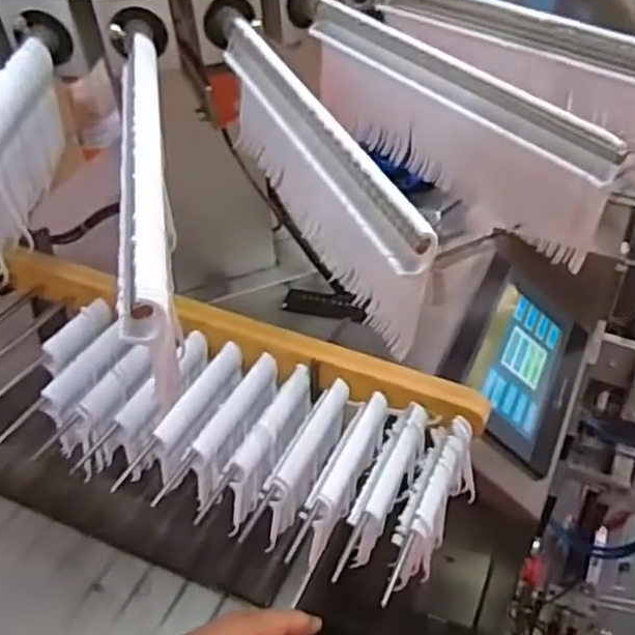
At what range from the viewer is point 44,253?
1.819 feet

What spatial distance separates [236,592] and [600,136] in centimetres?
37.7

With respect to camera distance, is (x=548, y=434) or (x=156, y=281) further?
(x=548, y=434)

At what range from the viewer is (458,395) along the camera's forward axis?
43.8 centimetres

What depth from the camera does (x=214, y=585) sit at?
50.2 cm

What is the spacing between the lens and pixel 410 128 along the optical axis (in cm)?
40.4

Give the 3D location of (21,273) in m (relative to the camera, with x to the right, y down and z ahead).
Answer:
(-0.225, -0.033, 0.550)

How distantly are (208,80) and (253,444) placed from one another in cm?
22.8

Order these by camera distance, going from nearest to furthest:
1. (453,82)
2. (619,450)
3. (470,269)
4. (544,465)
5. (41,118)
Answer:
1. (453,82)
2. (41,118)
3. (544,465)
4. (470,269)
5. (619,450)

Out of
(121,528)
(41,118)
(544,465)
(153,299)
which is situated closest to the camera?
(153,299)

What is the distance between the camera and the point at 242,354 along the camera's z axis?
48.9 cm

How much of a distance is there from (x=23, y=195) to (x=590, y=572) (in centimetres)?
106.9

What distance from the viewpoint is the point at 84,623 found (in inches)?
19.59

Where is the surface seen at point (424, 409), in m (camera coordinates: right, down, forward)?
(0.071, 0.060, 0.446)

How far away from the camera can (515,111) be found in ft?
1.100

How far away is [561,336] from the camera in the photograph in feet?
2.356

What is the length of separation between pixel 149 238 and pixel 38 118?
0.171m

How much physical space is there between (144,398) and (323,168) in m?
0.221

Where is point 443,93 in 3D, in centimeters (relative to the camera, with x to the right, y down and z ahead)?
(6.9, -11.9, 36.6)

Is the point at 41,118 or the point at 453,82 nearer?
the point at 453,82

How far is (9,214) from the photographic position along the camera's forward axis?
1.202 ft

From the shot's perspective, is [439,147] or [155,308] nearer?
[155,308]

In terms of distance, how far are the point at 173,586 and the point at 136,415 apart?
0.142 meters
